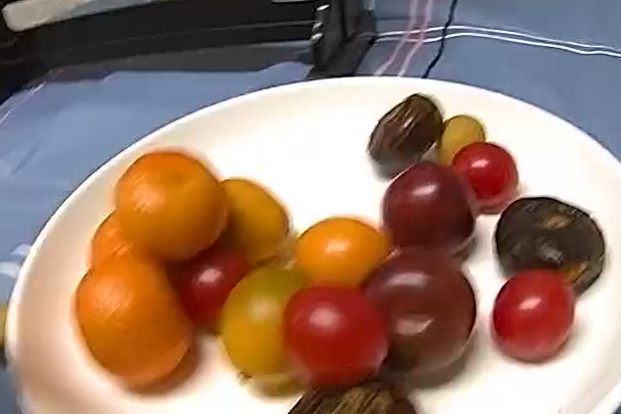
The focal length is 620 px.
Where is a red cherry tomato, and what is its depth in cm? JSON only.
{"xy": [530, 314], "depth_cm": 19.4}
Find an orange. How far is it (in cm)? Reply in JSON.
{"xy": [171, 203], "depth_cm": 20.0}
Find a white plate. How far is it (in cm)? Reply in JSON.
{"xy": [299, 139], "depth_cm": 31.6}
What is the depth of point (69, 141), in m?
0.383
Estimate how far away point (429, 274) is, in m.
0.187
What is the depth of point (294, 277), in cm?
19.8
